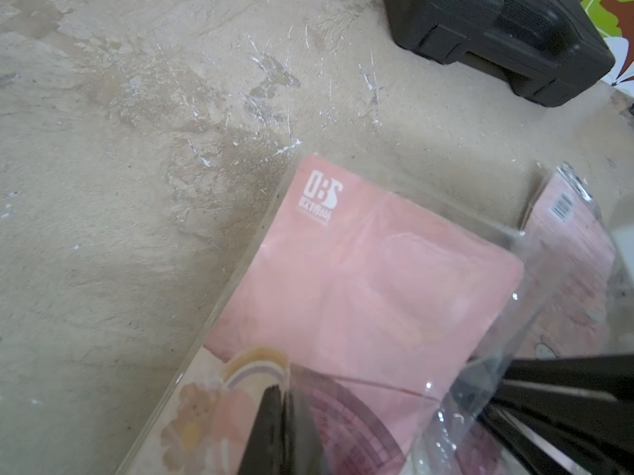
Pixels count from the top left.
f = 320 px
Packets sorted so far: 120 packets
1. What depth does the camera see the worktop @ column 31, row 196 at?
about 12.7 cm
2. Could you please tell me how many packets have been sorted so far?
So far, 120 packets have been sorted.
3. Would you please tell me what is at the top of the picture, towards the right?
It is a black object that looks like a hard plastic case.
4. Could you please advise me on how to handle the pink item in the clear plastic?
Grip it gently by an edge so the thin plastic doesn't crease or tear.
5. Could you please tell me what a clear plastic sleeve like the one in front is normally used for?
Holding and protecting its contents.
